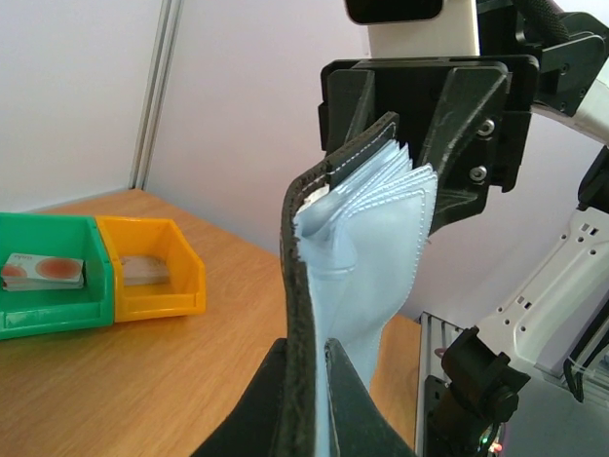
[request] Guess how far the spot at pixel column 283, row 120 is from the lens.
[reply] about 30.4 in
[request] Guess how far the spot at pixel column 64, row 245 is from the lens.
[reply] about 21.2 in
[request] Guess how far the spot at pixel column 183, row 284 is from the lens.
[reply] about 22.4 in
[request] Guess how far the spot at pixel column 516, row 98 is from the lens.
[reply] about 6.6 in
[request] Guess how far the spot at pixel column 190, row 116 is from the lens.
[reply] about 32.9 in
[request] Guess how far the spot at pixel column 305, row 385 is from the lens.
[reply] about 2.6 in
